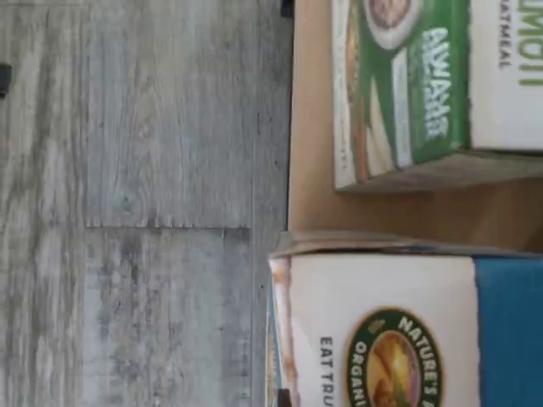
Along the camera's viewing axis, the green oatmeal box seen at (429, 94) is 14.1 centimeters out.
